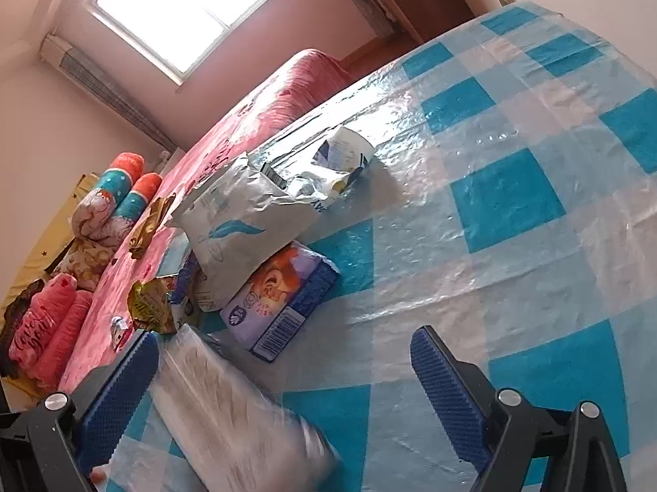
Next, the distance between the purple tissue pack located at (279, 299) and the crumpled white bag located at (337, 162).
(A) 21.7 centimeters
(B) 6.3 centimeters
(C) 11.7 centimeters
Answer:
(C) 11.7 centimeters
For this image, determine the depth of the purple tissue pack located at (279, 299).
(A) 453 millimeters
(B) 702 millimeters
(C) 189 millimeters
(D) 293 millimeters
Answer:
(C) 189 millimeters
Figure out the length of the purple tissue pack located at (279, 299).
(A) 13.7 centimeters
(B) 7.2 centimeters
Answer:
(B) 7.2 centimeters
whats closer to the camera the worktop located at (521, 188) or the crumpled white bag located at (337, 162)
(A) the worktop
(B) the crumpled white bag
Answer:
(A) the worktop
